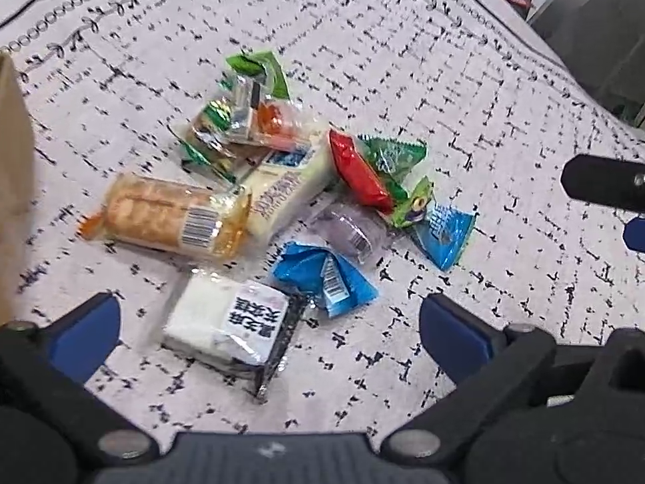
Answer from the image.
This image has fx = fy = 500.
Say the cracker pack is blown rightward. Does it drift toward the edge or the middle of the image? -> the middle
If the cracker pack is the target, which direction of camera turn would worsen the aim, left or right? -> right
